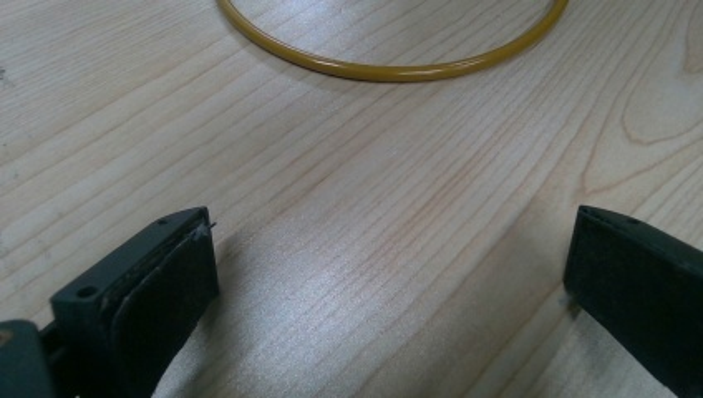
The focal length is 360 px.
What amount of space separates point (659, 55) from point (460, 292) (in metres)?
0.120

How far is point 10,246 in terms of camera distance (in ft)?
0.336

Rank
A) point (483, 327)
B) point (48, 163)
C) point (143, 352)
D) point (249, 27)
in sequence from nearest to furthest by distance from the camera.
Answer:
point (143, 352), point (483, 327), point (48, 163), point (249, 27)

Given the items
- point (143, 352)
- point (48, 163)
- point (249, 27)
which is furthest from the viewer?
point (249, 27)

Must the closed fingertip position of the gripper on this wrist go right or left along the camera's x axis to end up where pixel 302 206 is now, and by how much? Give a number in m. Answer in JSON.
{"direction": "left", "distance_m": 0.024}

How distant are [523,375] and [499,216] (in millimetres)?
42

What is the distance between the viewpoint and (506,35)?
0.449 ft

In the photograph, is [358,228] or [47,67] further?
[47,67]

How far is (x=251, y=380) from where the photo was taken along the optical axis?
0.285ft

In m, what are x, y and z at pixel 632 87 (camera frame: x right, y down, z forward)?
(0.098, -0.039, 0.125)

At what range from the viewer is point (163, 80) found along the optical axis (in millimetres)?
129

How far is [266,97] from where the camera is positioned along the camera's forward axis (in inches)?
4.93

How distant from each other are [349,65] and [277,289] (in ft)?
0.261

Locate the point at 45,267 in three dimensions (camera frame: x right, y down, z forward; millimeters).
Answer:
(-85, 19, 100)

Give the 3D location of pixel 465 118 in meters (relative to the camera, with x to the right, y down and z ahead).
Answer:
(0.038, -0.027, 0.120)

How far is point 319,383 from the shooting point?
0.284 ft

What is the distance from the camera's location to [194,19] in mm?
144

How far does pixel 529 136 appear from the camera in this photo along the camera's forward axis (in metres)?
0.116

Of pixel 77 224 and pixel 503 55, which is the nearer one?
pixel 77 224

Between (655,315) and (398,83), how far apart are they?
0.096 metres

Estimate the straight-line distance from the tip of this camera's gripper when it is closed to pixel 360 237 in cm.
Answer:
1.4

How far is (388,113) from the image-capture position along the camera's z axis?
0.398ft

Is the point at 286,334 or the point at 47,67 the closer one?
the point at 286,334

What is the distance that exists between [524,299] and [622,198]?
0.150 ft

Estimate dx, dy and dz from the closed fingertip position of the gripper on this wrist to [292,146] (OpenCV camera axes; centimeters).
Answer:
(-2.9, -2.4, 0.3)

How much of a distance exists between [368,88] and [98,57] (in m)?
0.103

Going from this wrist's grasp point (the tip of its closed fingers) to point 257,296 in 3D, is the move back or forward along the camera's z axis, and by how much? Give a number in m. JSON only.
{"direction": "back", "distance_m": 0.018}
